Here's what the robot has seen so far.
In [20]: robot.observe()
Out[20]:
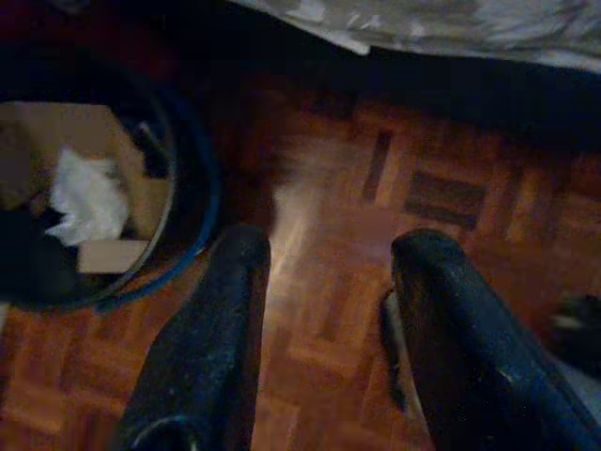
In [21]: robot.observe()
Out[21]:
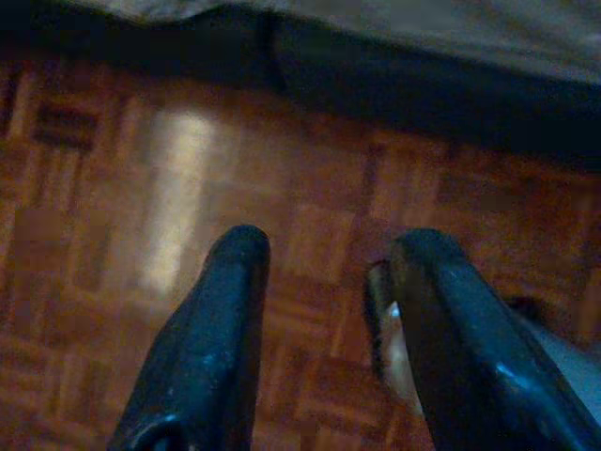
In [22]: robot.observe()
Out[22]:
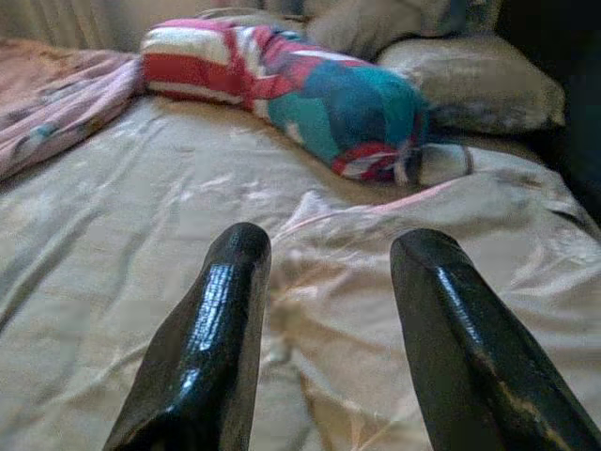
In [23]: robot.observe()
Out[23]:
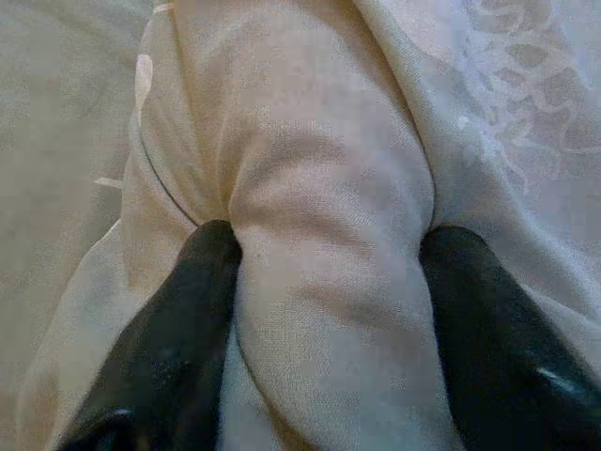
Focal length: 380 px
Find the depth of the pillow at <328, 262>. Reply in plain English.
Its depth is about 6.6 centimetres.

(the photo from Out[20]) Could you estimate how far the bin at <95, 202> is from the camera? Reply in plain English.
Looks like 51.0 centimetres.

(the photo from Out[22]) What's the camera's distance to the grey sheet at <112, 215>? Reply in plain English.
The grey sheet at <112, 215> sits about 63.6 centimetres away.

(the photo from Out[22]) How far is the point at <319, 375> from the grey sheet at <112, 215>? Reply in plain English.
Estimated: 46.4 centimetres.

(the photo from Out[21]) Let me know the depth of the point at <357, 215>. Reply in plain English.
66.9 centimetres, roughly.

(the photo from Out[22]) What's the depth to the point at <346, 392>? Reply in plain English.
Somewhere near 32.5 centimetres.

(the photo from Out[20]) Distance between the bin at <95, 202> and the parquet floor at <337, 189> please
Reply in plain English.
Roughly 36.6 centimetres in a straight line.

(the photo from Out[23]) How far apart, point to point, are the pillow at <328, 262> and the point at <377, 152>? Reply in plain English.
roughly 2.4 centimetres

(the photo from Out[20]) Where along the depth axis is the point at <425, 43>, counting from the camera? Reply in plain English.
Estimated at 38.4 centimetres.

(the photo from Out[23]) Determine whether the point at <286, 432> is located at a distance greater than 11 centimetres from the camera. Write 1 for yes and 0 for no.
0

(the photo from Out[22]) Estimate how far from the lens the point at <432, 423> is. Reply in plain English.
8.1 centimetres, roughly.

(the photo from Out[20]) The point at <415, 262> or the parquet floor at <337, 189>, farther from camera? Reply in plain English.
The parquet floor at <337, 189> is deeper.

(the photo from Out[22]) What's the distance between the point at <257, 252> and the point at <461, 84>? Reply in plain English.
It comes to 82.8 centimetres.

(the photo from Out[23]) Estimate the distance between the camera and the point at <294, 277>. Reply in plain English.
Looks like 6.7 centimetres.

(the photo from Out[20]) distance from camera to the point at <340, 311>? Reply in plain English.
Approximately 63.8 centimetres.

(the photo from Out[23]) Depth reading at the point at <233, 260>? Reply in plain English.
The camera is 7.7 centimetres from the point at <233, 260>.

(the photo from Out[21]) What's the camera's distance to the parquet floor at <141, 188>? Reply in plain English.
The parquet floor at <141, 188> sits about 70.3 centimetres away.

